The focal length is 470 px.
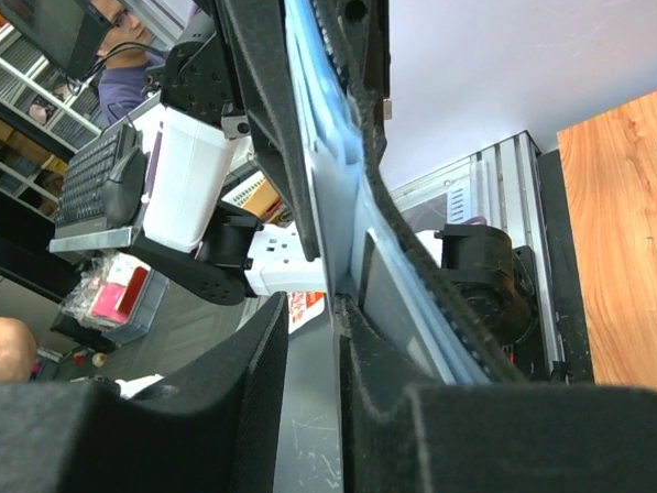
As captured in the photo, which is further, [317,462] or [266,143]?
[317,462]

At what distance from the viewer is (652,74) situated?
58.1 cm

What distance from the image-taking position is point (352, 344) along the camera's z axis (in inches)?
3.92

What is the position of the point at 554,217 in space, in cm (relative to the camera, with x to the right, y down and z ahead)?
(28.2, -3.6, 58.7)

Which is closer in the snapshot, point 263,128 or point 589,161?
point 263,128

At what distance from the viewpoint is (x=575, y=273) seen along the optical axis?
52.4 cm

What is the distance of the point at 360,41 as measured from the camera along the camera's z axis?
161mm

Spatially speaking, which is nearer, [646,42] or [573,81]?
[646,42]

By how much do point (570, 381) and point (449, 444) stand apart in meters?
0.509

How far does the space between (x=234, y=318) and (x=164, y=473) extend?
2690 millimetres

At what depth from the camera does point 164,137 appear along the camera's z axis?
1.172ft

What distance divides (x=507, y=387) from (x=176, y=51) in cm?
30.8

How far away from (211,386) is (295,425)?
64.1 centimetres

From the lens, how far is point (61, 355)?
409.3 cm

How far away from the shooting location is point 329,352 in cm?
70.8

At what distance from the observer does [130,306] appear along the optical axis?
11.431 feet

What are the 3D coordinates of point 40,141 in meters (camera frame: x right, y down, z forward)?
(-2.454, -0.895, 4.005)

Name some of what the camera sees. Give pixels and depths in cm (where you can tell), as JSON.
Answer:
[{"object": "holder", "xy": [337, 157]}, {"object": "silvery-grey credit card", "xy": [309, 420], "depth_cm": 65.6}]
